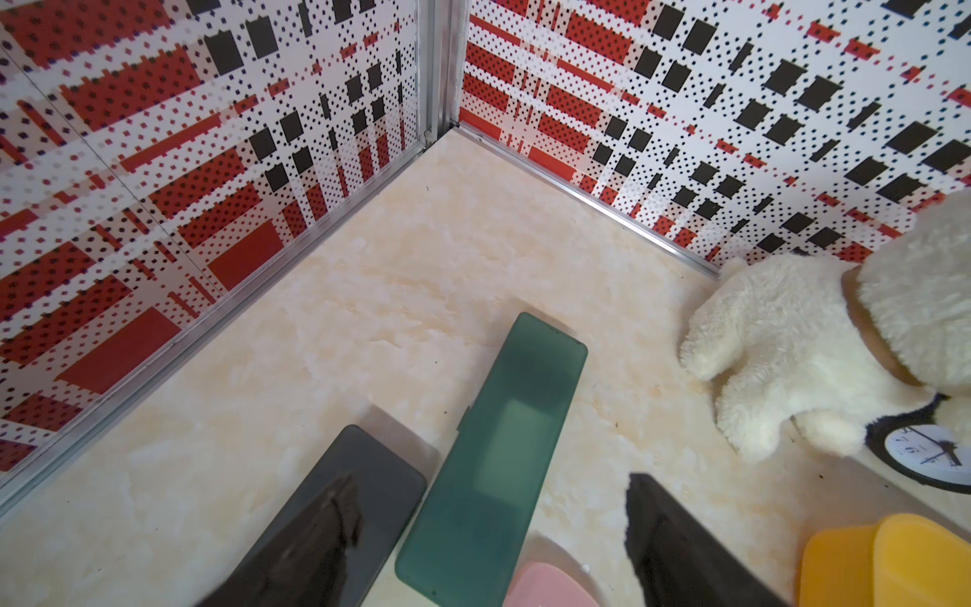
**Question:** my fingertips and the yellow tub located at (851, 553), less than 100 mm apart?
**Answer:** no

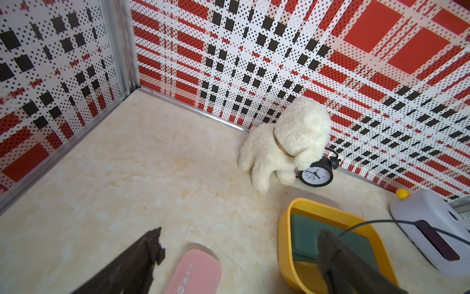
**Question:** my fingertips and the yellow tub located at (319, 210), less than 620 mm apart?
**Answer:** yes

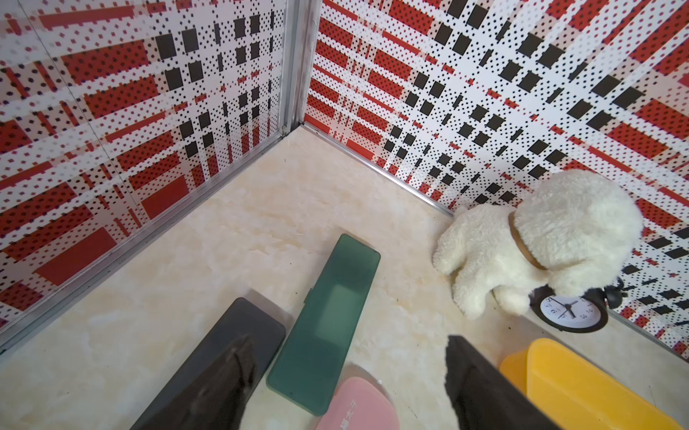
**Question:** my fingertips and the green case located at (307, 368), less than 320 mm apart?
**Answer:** yes

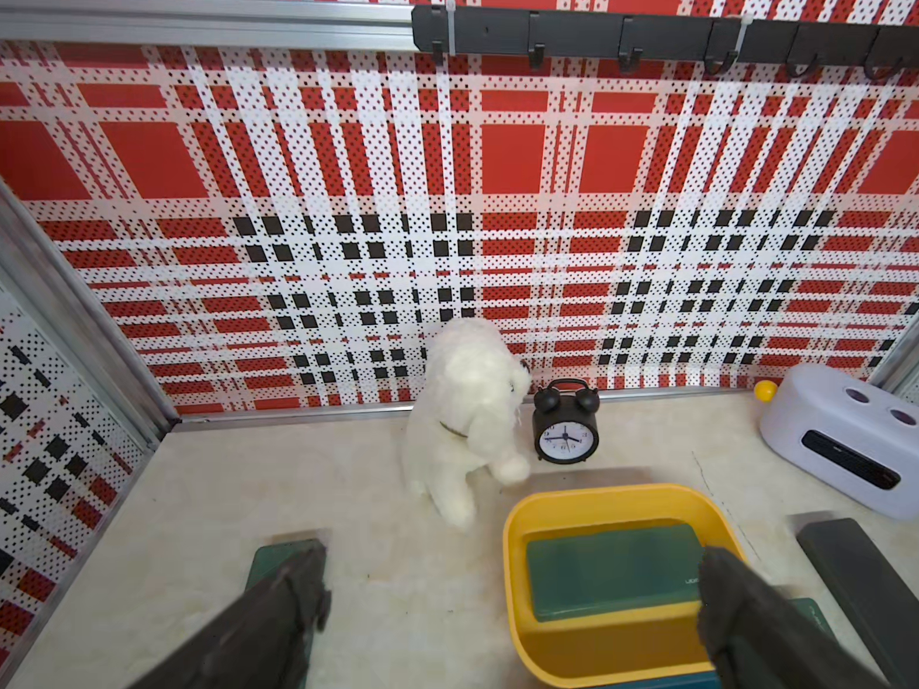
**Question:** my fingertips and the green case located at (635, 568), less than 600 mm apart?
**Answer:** yes

